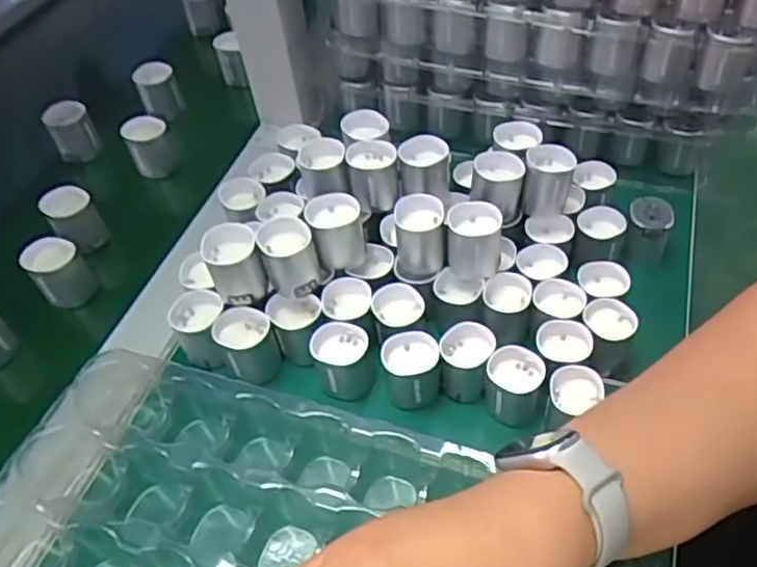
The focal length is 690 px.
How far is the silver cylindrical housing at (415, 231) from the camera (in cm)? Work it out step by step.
Edge pixels: (418, 193), (419, 279)
Real span ≈ 5.0 cm
Apparent span = √((419 − 418)² + (279 − 193)²) = 86 px
Distance = focal length × real span ÷ apparent span = 690 × 5.0 ÷ 86 = 40.1 cm
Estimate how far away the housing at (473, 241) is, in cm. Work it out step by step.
Edge pixels: (474, 200), (474, 281)
Real span ≈ 4.6 cm
Apparent span = 281 − 200 = 81 px
Distance = focal length × real span ÷ apparent span = 690 × 4.6 ÷ 81 = 39.2 cm
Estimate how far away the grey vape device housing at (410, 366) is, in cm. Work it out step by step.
Edge pixels: (411, 330), (411, 410)
Real span ≈ 4.4 cm
Apparent span = 410 − 330 = 80 px
Distance = focal length × real span ÷ apparent span = 690 × 4.4 ÷ 80 = 38.0 cm
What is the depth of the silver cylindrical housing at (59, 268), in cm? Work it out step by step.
Edge pixels: (35, 240), (85, 304)
Real span ≈ 5.1 cm
Apparent span = √((85 − 35)² + (304 − 240)²) = 81 px
Distance = focal length × real span ÷ apparent span = 690 × 5.1 ÷ 81 = 43.4 cm
